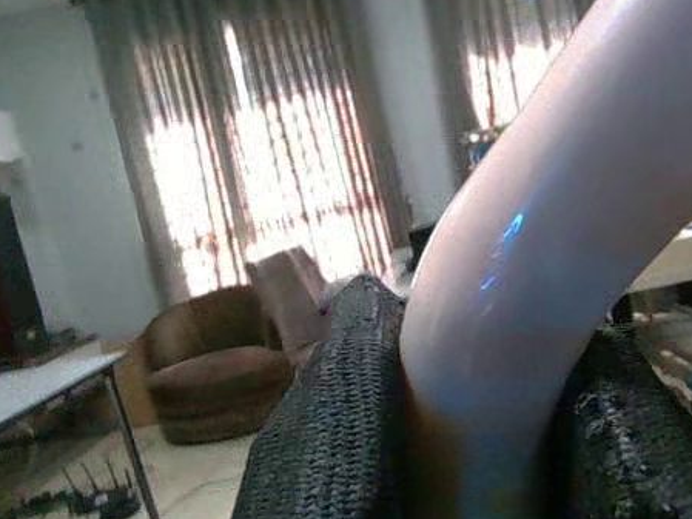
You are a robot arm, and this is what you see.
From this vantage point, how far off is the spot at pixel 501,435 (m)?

0.069

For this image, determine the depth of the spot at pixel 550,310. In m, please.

0.065

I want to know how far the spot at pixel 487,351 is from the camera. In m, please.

0.066

